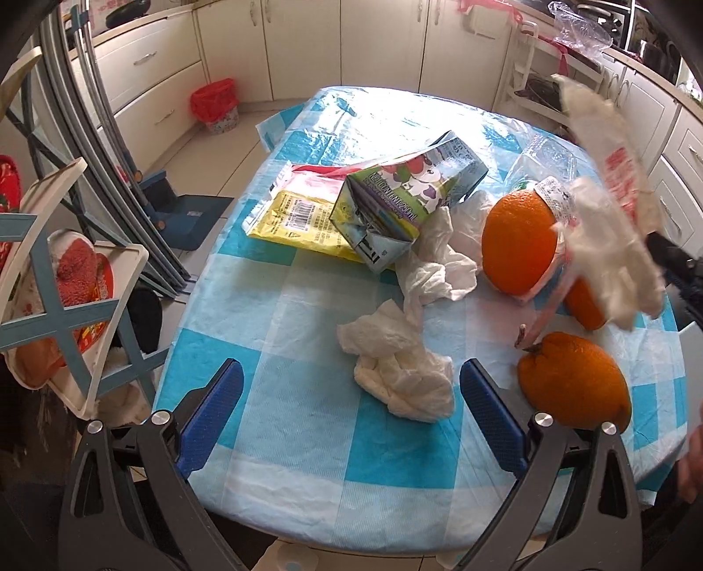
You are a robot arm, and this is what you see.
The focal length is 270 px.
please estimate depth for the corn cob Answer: Corn cob not visible.
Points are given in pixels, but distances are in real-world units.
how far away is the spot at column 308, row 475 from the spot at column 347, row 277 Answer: 11.3 cm.
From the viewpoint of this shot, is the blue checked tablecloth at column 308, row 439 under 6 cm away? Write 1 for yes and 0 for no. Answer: 0
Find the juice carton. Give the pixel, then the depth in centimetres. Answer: column 409, row 198, 12.0 cm
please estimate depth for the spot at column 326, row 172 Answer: 21.1 cm.
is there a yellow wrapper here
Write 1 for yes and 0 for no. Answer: 1
